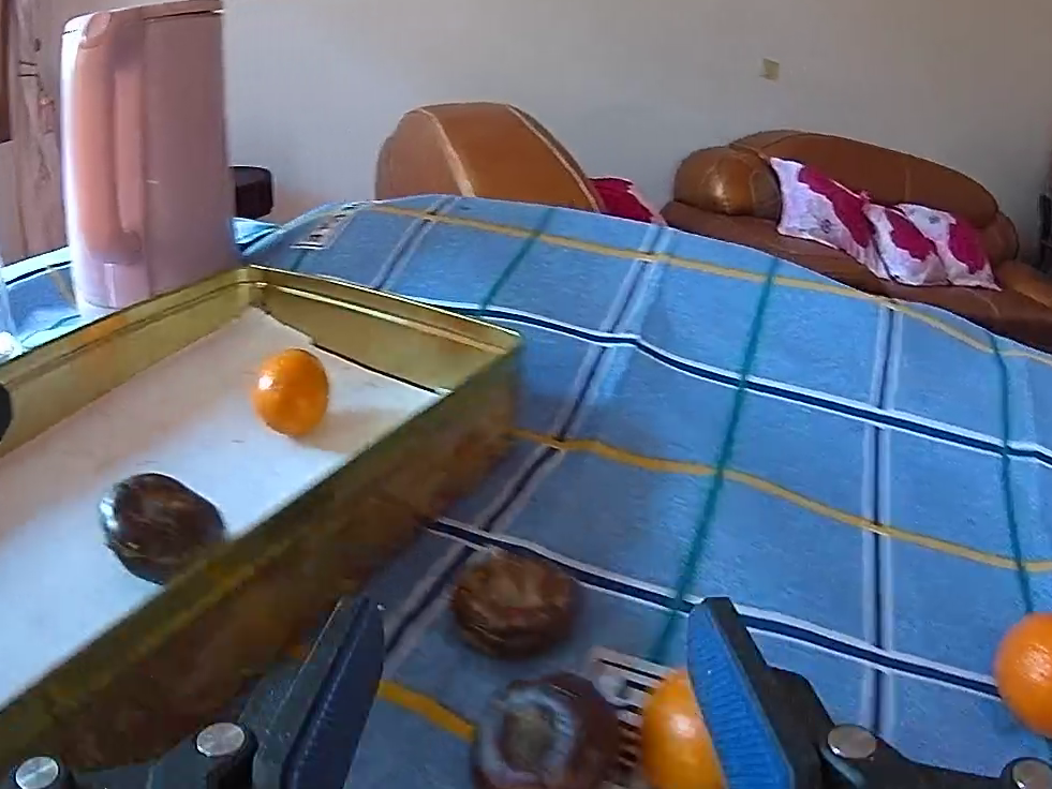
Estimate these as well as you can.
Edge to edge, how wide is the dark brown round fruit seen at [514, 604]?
roughly 0.037 m
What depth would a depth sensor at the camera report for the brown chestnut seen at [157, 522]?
roughly 0.190 m
